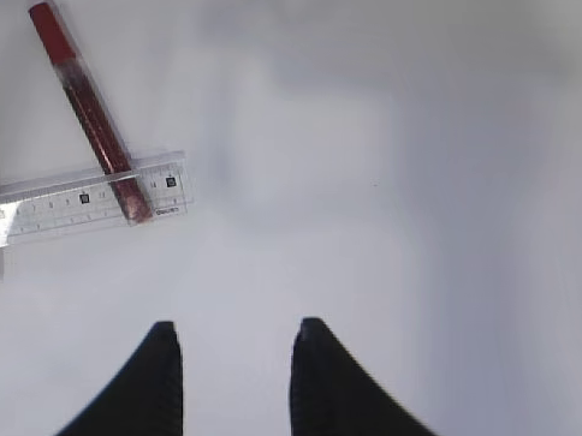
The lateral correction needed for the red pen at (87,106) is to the left.
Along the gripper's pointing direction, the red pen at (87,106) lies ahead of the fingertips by 22 centimeters.
